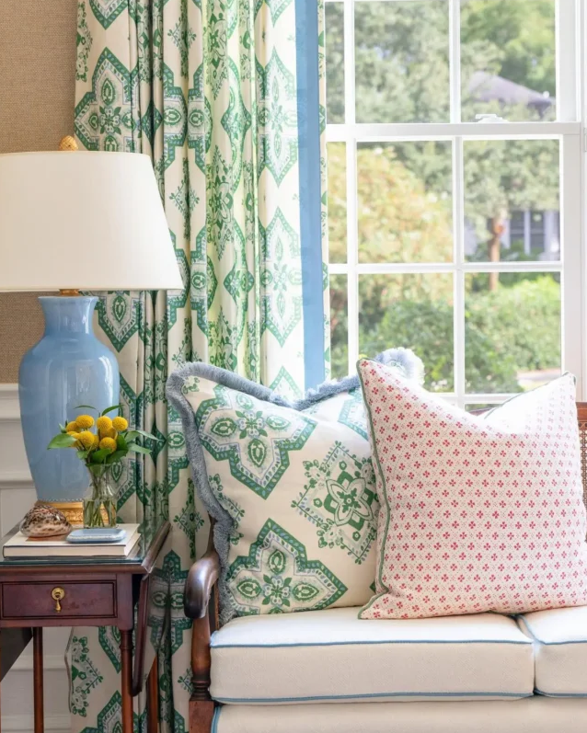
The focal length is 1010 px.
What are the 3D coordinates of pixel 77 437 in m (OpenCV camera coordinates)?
(-0.44, 0.14, 2.05)

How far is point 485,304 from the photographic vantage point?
2.95 metres

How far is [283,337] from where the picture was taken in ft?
8.53

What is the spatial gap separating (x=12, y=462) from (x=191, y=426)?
2.12 feet

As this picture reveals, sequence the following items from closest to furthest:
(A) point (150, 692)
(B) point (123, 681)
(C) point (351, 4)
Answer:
(B) point (123, 681), (A) point (150, 692), (C) point (351, 4)

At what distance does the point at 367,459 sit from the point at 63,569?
2.35 ft

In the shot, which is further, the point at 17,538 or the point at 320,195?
the point at 320,195

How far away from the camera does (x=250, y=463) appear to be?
224 centimetres

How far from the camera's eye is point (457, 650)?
6.40 feet

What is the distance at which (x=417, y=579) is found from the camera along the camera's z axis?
2099 mm

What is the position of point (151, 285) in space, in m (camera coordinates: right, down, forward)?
(-0.30, -0.17, 2.13)

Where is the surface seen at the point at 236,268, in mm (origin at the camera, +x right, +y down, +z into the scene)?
(-142, -246, 2545)

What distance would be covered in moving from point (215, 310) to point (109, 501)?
641 millimetres

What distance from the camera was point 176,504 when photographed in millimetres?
2521

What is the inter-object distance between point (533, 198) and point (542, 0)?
550 millimetres

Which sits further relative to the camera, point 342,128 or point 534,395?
point 342,128

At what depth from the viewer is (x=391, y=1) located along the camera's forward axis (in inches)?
114

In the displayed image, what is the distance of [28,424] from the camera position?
7.17 ft

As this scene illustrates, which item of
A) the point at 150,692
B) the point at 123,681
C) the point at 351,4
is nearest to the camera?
the point at 123,681

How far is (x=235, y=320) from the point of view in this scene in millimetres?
2538

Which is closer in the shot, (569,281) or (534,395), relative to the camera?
(534,395)

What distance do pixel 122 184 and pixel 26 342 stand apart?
698 millimetres

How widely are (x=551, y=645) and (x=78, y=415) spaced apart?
42.8 inches
